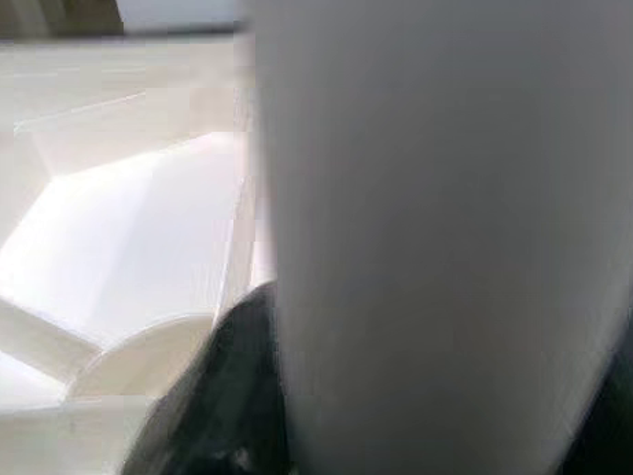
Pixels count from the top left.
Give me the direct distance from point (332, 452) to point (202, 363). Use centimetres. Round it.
Looks like 2 centimetres.
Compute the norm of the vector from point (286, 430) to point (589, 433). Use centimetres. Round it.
Straight line: 3 centimetres.
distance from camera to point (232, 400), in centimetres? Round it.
That's 6 centimetres.
